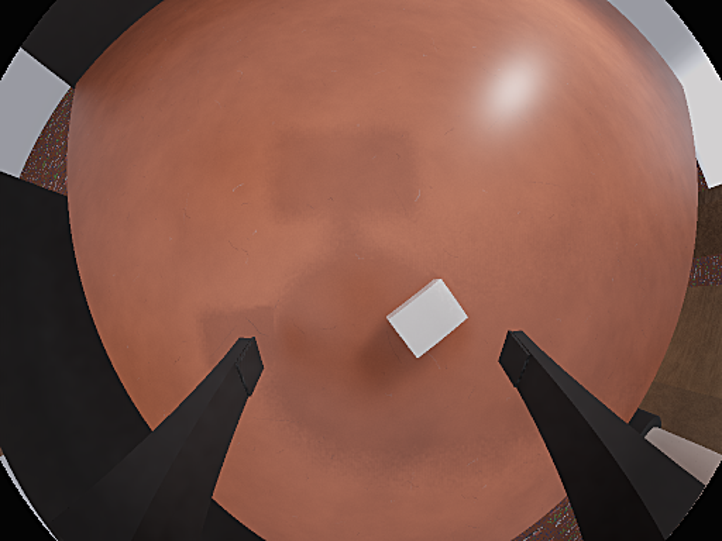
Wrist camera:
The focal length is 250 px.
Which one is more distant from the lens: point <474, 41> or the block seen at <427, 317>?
Point <474, 41> is the farther one.
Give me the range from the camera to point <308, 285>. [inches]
Around 5.2 in.
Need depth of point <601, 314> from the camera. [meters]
Point <601, 314> sits about 0.127 m away.
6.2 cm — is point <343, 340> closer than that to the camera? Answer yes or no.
No.
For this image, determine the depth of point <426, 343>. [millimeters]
Looks like 115 mm.
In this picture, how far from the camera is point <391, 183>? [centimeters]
Depth: 13.6 cm.
